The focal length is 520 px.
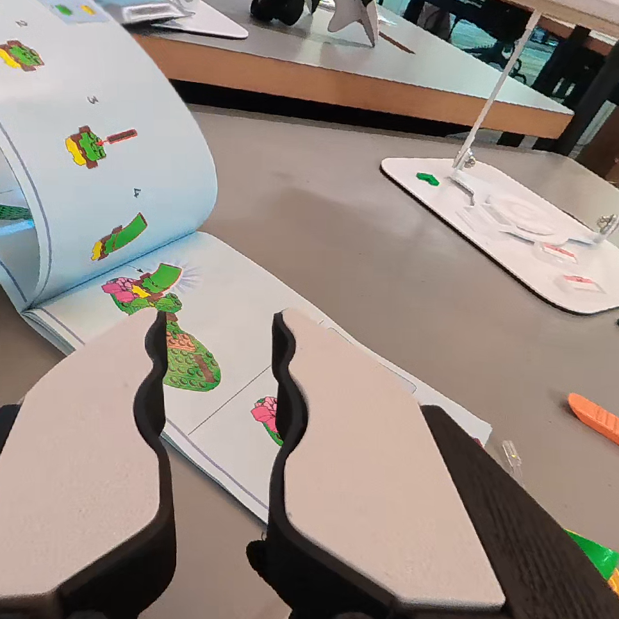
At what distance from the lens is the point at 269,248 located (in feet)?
1.098

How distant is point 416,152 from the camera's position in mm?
576

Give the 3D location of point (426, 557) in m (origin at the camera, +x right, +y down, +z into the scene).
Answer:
(0.015, 0.033, 0.069)

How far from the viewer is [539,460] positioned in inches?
10.45

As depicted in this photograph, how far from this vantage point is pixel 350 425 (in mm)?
90

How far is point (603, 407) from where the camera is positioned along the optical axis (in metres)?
0.321

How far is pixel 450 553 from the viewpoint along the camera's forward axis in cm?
7.0

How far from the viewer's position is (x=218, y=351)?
24.0cm

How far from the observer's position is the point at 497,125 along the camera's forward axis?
0.678m

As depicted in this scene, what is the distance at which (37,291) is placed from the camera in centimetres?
21.1

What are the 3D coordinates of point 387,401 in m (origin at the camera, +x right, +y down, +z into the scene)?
(0.013, 0.018, 0.097)

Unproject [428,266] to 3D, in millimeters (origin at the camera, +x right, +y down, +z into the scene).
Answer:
(79, -27, 386)
